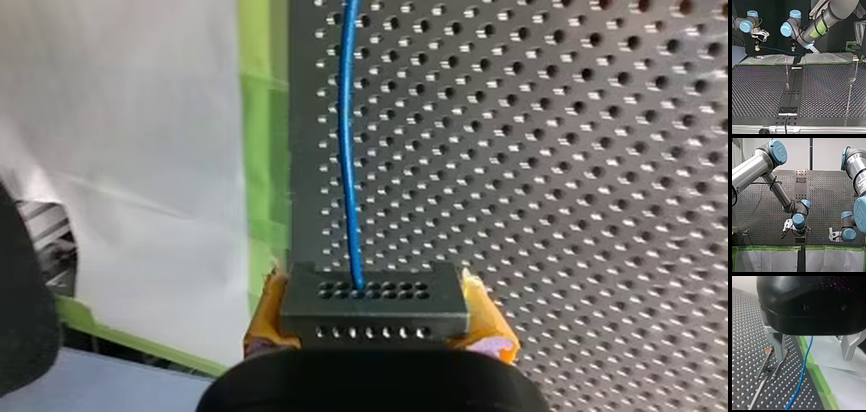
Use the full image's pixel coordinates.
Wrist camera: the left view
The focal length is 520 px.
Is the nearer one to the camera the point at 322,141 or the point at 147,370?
the point at 322,141

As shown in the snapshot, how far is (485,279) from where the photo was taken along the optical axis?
0.41m

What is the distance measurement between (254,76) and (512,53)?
0.613ft

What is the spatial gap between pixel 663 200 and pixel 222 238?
365 mm

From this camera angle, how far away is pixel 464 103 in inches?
13.40

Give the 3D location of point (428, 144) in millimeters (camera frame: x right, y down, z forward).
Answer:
(44, -53, 364)

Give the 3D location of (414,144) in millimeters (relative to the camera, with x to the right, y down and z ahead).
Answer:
(35, -54, 371)

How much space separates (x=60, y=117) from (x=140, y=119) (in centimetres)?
10.9

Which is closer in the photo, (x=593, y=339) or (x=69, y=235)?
(x=593, y=339)

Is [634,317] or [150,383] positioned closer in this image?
[634,317]

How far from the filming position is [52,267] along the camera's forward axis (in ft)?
2.19

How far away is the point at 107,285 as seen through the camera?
2.039 feet

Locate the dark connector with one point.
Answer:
(375, 301)

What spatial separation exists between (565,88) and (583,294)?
154 millimetres

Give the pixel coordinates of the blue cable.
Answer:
[347, 147]

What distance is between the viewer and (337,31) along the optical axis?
34.6 cm

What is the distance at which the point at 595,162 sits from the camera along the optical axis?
33.0 cm

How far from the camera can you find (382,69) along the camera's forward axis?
1.144ft

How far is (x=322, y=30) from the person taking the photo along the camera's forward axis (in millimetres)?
350
